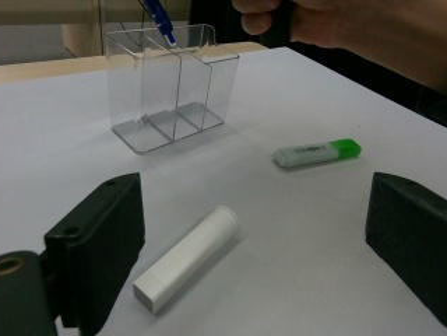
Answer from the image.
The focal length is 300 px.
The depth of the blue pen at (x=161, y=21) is 248 mm.
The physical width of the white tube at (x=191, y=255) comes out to 23 mm.
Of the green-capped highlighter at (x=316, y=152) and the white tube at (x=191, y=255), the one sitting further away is the green-capped highlighter.
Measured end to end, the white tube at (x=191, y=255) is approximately 89 mm.
